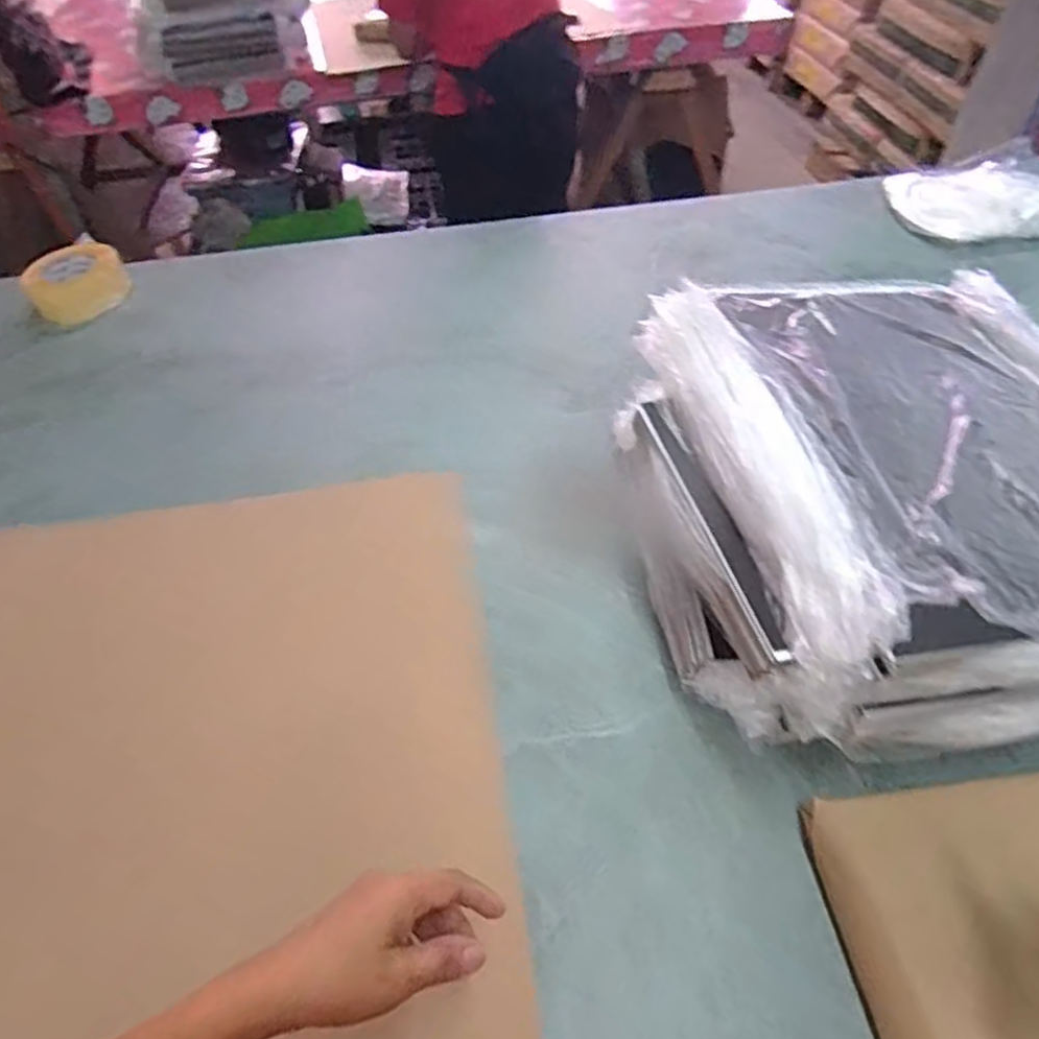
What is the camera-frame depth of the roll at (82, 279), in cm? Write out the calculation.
Edge pixels: (31, 307), (123, 261)
Actual size across the view: about 15.7 cm
Size in the image = sqrt((123 - 31)^2 + (307 - 261)^2) = 103 px
Focal length: about 690 px
Distance = focal length * actual size / size in the image = 690 * 15.7 / 103 = 105.2 cm
